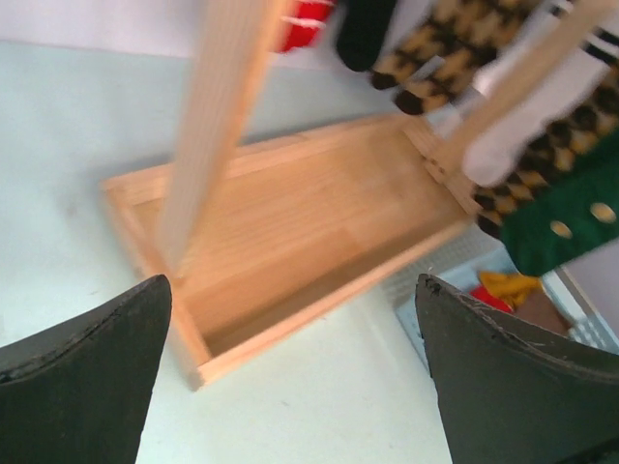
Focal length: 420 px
**The spot at pixel [17, 355] is it farther from camera than the spot at pixel [542, 280]?
(A) No
(B) Yes**
(A) No

**i need the depth for the spot at pixel [160, 252]
(A) 40.5 cm
(B) 9.0 cm
(C) 19.0 cm**
(A) 40.5 cm

**Depth of the spot at pixel [179, 237] from the viewer?
(A) 35.6 cm
(B) 167.9 cm
(C) 364.5 cm
(D) 77.4 cm**
(A) 35.6 cm

**Can you tell how far the spot at pixel [614, 362] is from the camera?
(A) 4.6 cm
(B) 7.4 cm**
(B) 7.4 cm

**Seen from the camera, which is farther off, the spot at pixel [576, 238] or the spot at pixel [201, 58]?
(A) the spot at pixel [201, 58]
(B) the spot at pixel [576, 238]**
(B) the spot at pixel [576, 238]

**Please estimate how far the spot at pixel [614, 362] lies from the spot at pixel [576, 238].
(A) 21.5 cm
(B) 99.2 cm
(C) 10.0 cm
(D) 46.2 cm**
(D) 46.2 cm

